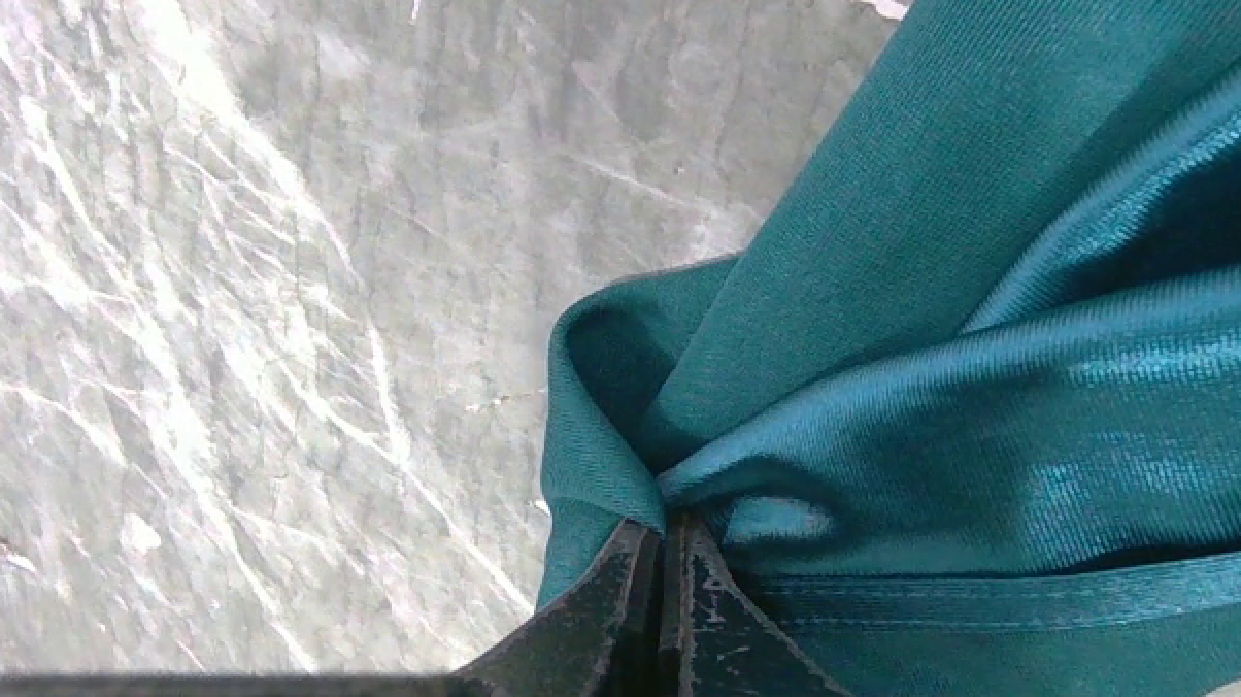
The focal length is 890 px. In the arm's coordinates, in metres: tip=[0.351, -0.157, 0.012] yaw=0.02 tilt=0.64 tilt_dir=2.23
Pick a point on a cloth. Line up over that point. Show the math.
Cloth: at (1101, 411)
Where the gripper would land: (690, 509)
Error right in the picture ≈ 0.062 m
Error up in the picture ≈ 0.033 m
Picture right, in the arm's axes = (cos(yaw), sin(yaw)) = (cos(0.02), sin(0.02)) = (1.000, 0.020)
Picture up, in the arm's axes = (-sin(yaw), cos(yaw)) = (-0.020, 1.000)
Move = error right · picture right + error up · picture up = 0.062 · (1.000, 0.020) + 0.033 · (-0.020, 1.000) = (0.061, 0.034) m
Goal = tip + move = (0.351, -0.157) + (0.061, 0.034) = (0.412, -0.123) m
Length of the move = √(0.061² + 0.034²) = 0.070 m
Lined up already (within 0.02 m)? 0.070 ≥ 0.02, so no
